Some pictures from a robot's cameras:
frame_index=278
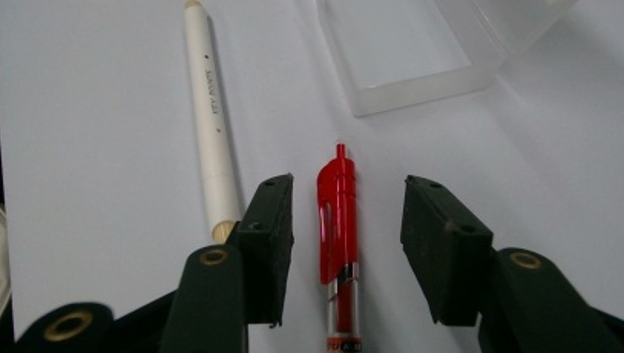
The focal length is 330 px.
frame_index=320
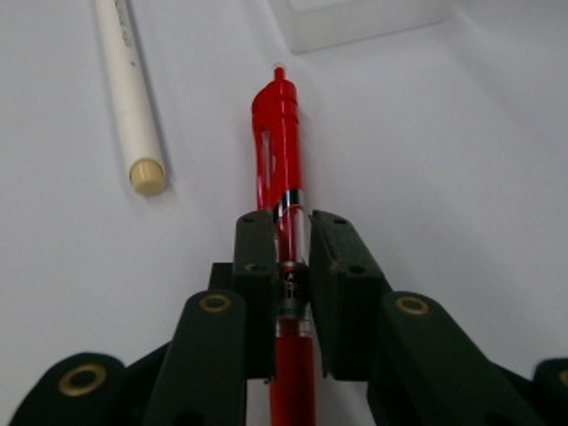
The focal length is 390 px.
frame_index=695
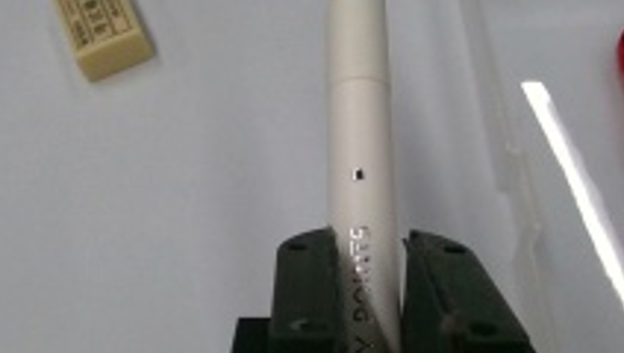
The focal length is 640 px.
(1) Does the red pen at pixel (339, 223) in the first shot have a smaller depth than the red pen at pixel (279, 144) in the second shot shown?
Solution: No.
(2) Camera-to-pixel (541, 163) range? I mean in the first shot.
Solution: Around 14.1cm.
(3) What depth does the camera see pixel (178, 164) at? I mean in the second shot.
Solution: Around 13.4cm.
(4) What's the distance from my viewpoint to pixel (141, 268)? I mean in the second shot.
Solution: Around 11.8cm.
